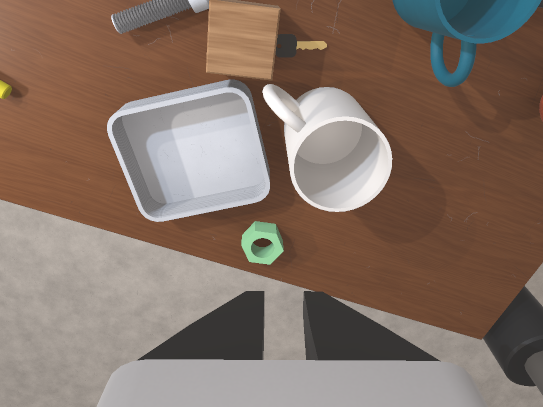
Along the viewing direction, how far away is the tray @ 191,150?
0.408 meters
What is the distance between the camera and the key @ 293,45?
0.366 meters
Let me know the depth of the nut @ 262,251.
0.456 meters
